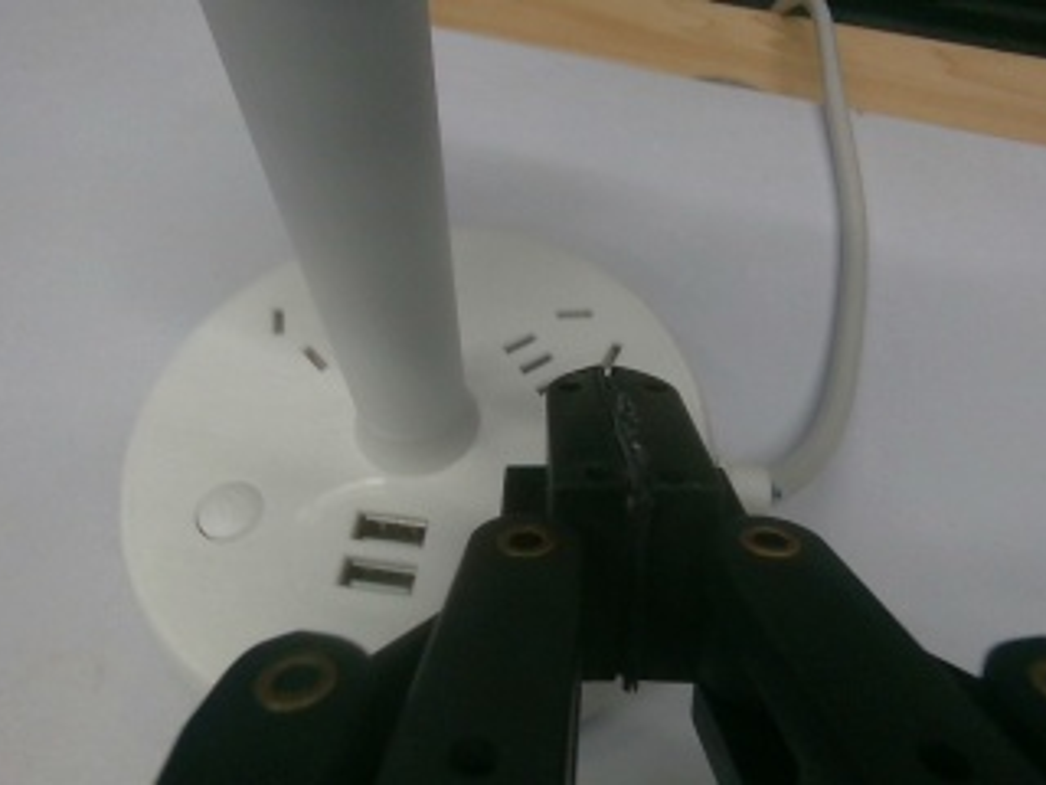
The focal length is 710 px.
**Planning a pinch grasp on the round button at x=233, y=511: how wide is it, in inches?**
0.4 inches

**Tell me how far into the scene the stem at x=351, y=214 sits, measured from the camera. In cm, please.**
8.8 centimetres

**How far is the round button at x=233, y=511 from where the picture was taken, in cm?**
13.2 centimetres

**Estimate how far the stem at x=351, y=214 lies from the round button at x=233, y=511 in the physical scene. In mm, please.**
71 millimetres

